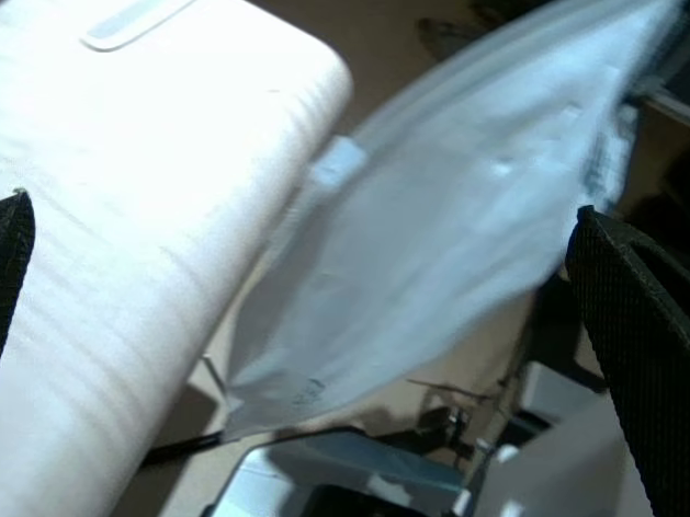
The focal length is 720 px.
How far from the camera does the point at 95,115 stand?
39.1 centimetres

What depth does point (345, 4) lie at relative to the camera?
1.856m

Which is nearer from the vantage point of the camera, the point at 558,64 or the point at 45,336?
the point at 558,64

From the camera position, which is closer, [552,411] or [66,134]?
[66,134]

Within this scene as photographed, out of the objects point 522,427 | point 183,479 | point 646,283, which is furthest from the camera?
point 183,479

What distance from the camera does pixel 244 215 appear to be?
40.1cm

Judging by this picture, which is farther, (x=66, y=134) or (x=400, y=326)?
(x=66, y=134)

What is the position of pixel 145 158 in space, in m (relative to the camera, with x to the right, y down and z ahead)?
(-0.113, -0.056, 0.388)

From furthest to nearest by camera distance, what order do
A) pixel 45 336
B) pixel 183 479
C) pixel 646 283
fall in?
pixel 183 479
pixel 45 336
pixel 646 283

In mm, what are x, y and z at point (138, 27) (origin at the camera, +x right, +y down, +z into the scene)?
(-133, -148, 439)

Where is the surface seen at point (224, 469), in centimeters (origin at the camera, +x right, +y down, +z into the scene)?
(-19.3, 33.4, 110.6)

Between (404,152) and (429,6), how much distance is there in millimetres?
1936

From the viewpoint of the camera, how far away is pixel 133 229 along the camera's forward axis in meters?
0.360

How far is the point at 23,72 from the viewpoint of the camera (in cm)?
38.9

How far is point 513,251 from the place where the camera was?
0.220 metres

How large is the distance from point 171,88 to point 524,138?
28.0 centimetres

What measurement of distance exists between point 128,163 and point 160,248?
0.057 metres

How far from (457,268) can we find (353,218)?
3.9 centimetres

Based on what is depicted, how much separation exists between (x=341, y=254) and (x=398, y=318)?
0.028 meters

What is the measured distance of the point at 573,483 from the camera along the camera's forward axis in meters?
0.478

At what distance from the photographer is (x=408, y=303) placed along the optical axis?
0.655 feet

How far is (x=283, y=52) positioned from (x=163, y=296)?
0.211m

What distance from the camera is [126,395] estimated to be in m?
0.318
